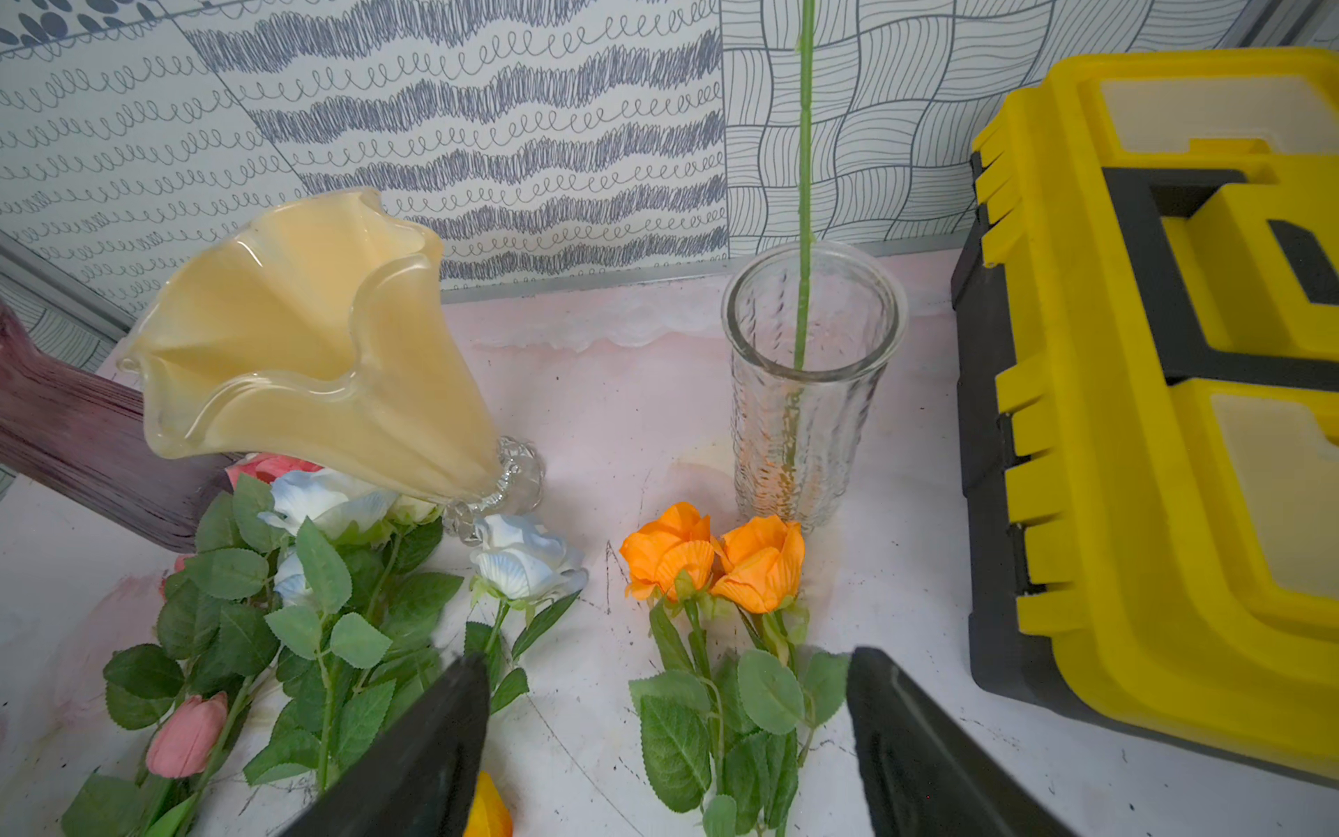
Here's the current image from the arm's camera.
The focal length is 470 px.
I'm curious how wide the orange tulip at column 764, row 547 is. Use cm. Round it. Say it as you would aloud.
Five centimetres.

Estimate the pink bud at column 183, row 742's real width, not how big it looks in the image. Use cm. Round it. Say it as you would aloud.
Three centimetres.

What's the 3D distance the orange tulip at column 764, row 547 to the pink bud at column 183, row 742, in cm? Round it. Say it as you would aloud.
Forty centimetres.

